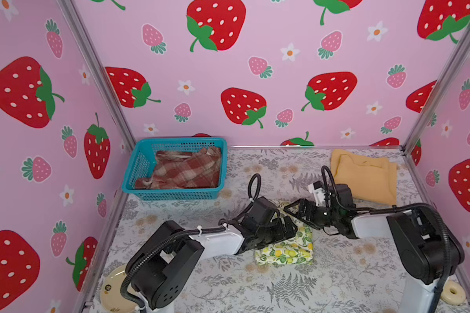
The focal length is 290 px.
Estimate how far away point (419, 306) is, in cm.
58.6
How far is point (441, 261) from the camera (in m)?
0.520
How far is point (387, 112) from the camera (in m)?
1.147
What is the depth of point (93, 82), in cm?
98.1
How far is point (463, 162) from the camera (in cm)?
94.2
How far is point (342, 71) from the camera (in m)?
1.021
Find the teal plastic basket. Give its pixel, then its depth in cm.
(143, 157), 113.4 cm
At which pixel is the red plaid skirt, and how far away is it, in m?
(197, 169), 1.107 m
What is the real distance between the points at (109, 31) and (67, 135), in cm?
35.0
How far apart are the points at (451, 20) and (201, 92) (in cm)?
84.7
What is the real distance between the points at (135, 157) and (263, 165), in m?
0.494
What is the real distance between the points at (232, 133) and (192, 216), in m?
0.392
